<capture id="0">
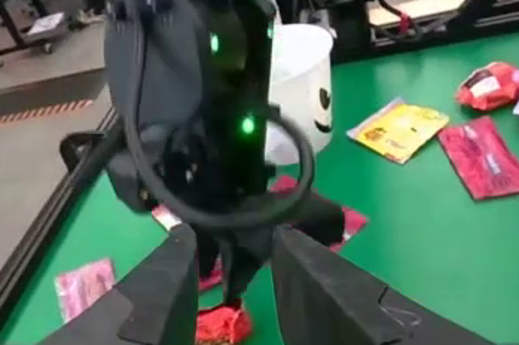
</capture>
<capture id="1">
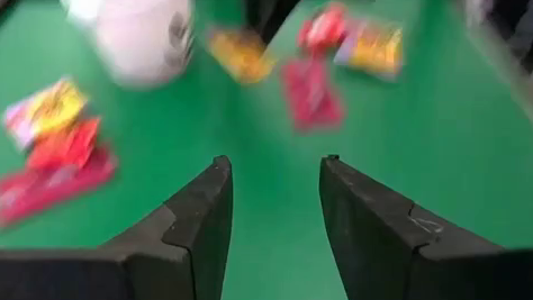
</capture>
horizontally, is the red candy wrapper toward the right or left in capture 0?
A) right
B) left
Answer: A
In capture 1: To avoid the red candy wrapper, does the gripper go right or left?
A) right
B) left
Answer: A
